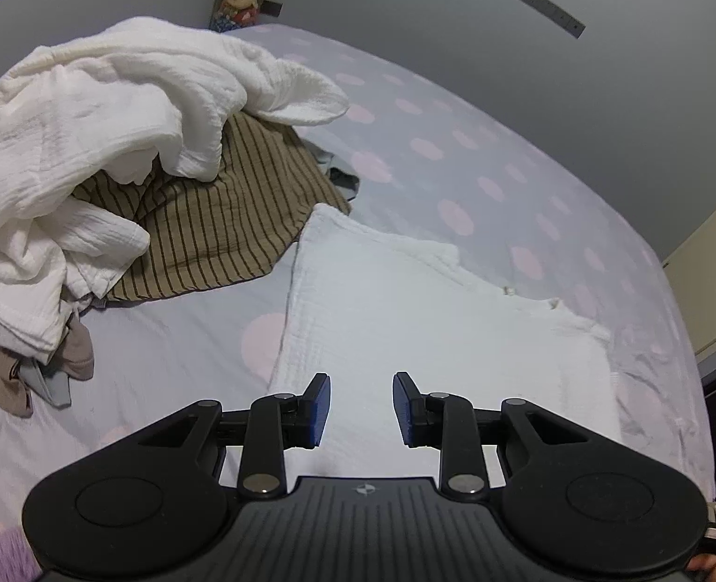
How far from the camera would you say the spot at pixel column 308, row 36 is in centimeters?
86.8 cm

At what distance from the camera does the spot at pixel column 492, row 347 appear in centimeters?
38.6 cm

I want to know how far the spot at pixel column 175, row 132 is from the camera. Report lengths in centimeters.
23.3 cm

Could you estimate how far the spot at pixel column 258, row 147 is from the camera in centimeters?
34.1 cm

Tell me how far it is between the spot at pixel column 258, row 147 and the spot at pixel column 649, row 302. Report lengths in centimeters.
100.2 cm

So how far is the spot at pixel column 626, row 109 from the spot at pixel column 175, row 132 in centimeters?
210.0 cm

